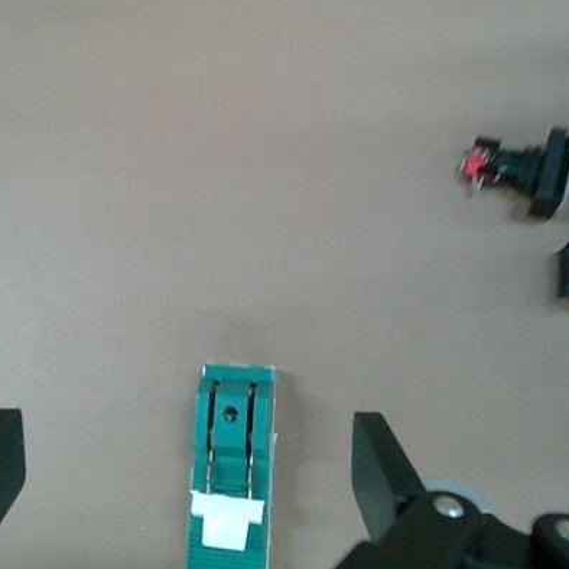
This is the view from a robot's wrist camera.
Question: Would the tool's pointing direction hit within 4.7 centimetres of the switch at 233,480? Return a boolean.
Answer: False

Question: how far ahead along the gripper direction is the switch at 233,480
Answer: The switch at 233,480: 13.3 centimetres.

